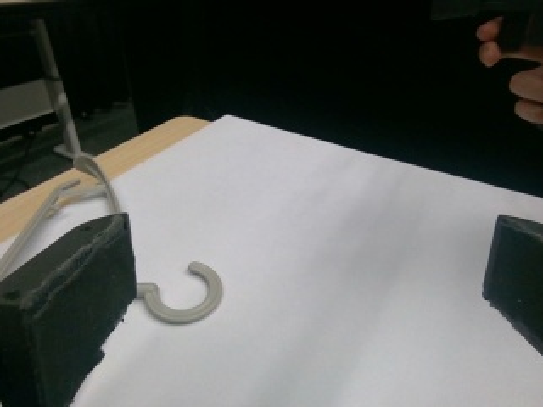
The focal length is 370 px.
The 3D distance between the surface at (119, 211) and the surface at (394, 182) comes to 34.5 cm.
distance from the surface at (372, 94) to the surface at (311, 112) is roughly 18.7 cm
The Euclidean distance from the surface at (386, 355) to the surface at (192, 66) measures 133.2 cm.
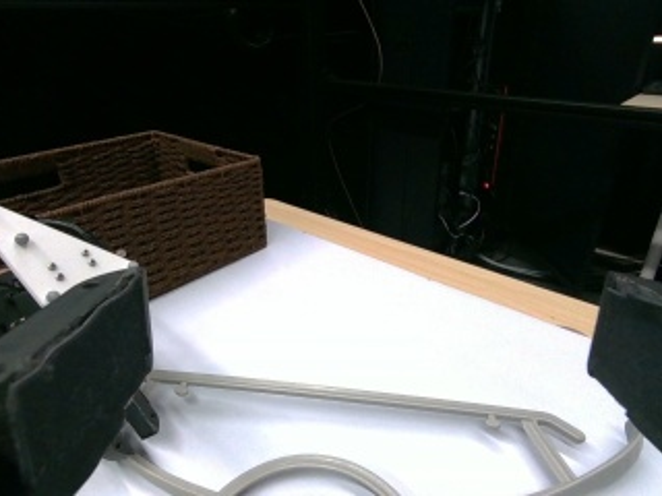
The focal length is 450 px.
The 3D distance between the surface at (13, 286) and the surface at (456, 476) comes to 30.5 cm.
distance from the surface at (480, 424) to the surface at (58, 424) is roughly 32.4 cm
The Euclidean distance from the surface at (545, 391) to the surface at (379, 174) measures 131.2 cm.
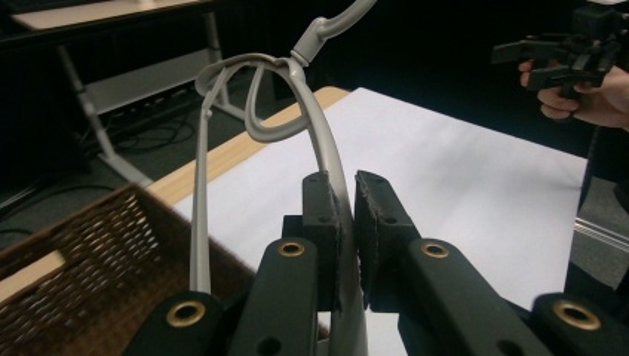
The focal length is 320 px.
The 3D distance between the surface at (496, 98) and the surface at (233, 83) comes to 193.4 cm.
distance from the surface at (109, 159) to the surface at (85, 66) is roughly 52.8 cm
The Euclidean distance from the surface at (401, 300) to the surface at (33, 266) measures 52.6 cm.
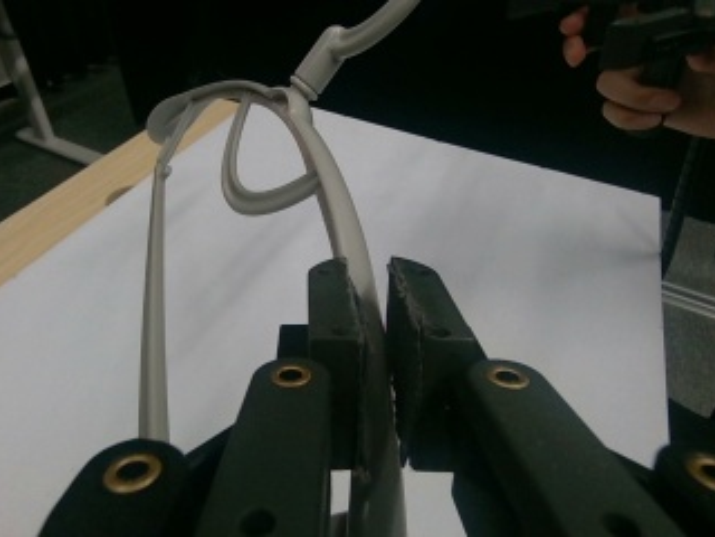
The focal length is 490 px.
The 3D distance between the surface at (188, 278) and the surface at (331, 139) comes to 26.8 cm.
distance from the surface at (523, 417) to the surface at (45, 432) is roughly 33.3 cm
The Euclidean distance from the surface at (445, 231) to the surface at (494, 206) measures 7.4 cm.
